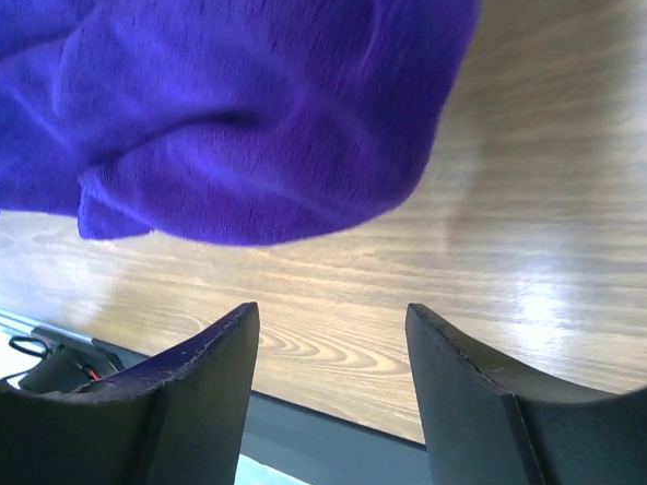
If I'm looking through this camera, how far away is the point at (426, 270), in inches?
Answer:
The camera is 7.0 inches from the point at (426, 270).
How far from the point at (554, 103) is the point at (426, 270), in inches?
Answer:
Roughly 3.2 inches in a straight line.
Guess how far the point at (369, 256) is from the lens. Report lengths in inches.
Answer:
7.5 inches, roughly.
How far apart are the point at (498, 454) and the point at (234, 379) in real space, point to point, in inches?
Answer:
The distance is about 2.7 inches.
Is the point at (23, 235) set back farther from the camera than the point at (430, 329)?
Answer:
Yep.
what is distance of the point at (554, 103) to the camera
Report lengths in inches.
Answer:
Maybe 4.6 inches.
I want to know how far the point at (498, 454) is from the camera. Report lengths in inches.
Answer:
The depth is 2.7 inches.
